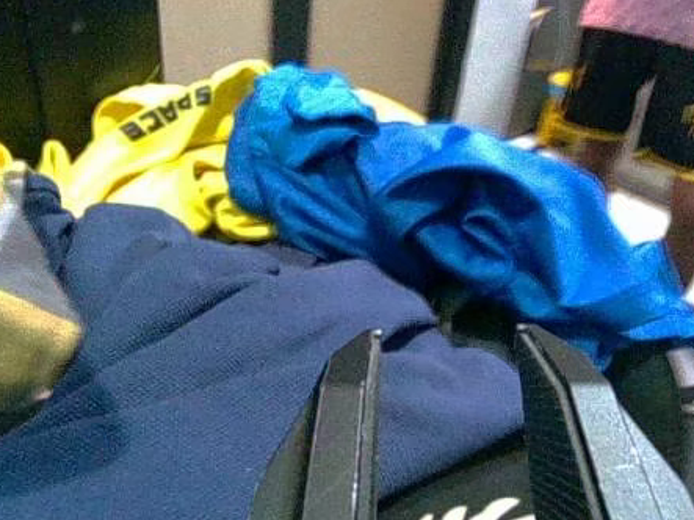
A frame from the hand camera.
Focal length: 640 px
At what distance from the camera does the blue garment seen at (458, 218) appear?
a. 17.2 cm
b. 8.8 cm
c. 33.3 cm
c
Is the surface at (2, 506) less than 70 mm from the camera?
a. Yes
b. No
b
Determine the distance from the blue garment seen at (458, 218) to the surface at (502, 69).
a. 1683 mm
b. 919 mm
b
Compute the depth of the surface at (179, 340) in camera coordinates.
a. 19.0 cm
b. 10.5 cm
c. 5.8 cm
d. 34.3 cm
a
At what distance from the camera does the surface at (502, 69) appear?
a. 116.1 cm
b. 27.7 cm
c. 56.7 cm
a
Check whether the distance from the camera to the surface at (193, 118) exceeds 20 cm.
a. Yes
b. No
a
